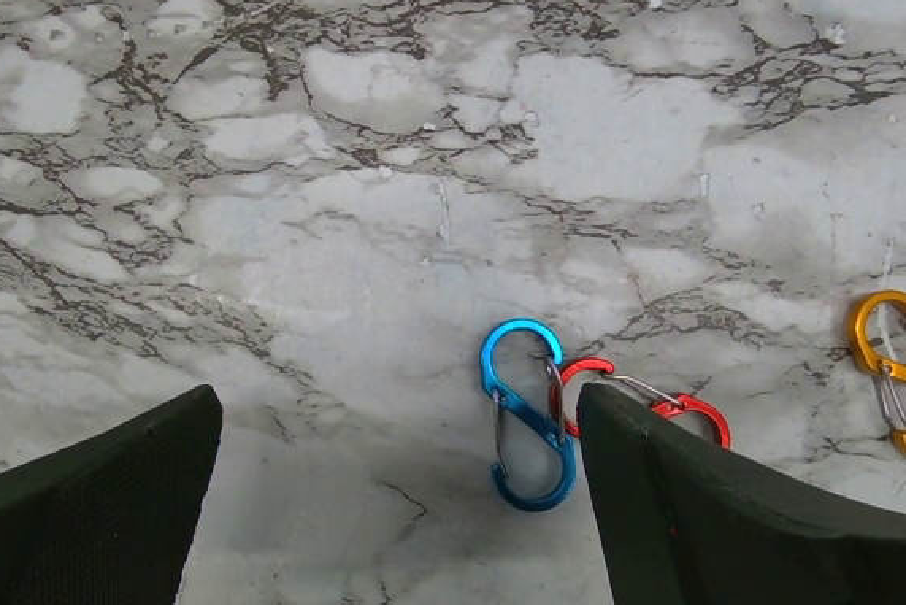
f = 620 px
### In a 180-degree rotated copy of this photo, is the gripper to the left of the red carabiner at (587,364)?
No.

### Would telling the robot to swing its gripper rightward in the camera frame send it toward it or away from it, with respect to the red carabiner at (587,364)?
Toward it.

